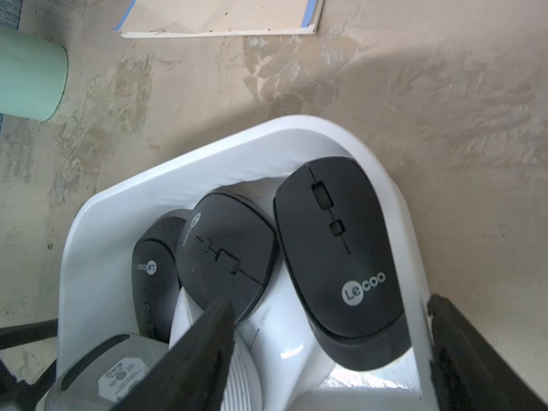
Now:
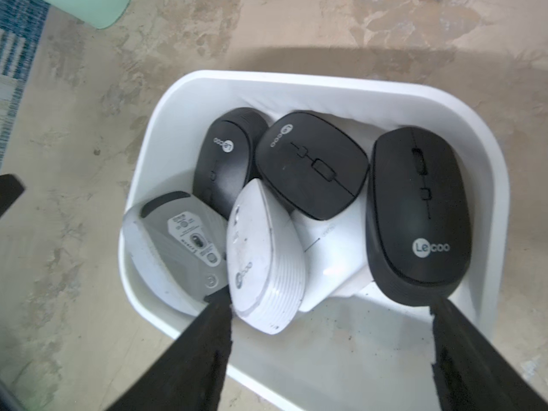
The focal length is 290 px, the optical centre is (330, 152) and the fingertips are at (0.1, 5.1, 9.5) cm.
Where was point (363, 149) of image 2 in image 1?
[264, 214]
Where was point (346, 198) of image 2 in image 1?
[255, 286]
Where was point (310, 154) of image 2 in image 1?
[214, 246]
